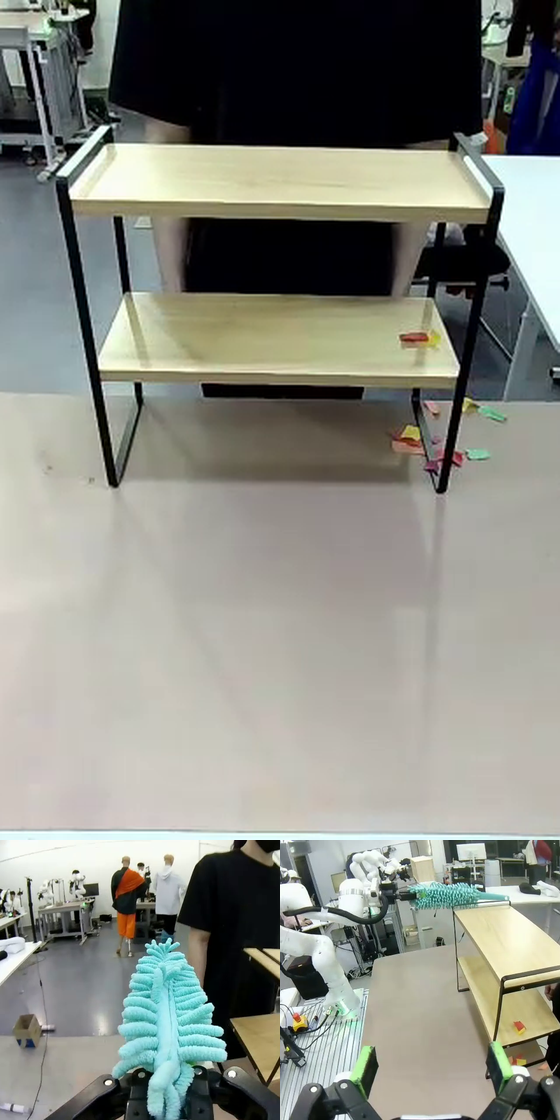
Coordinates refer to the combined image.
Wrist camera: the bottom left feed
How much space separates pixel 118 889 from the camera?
10.785 ft

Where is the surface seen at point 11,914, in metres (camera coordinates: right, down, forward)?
(-2.700, -1.357, 3.800)

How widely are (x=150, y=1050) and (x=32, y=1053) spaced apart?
199.7 centimetres

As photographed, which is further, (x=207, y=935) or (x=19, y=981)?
(x=19, y=981)

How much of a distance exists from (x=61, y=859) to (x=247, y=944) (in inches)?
231.86

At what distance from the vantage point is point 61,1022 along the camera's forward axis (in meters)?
2.158

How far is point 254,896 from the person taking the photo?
58.4 centimetres

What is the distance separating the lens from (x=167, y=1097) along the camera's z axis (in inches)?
3.27

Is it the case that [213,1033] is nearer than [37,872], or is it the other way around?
[213,1033]

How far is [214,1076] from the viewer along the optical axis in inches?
3.81

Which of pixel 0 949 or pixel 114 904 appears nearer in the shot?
pixel 0 949

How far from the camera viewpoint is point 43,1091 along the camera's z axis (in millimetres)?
1373

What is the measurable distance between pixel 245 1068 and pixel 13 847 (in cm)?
682.0

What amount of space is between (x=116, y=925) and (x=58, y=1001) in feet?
12.352

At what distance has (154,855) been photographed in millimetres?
5375

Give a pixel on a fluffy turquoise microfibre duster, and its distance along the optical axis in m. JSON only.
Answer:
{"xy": [167, 1022], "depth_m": 0.118}

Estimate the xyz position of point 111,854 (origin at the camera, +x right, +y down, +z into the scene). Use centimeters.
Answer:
(-81.0, -340.2, 515.6)

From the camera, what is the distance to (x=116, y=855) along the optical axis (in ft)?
17.042
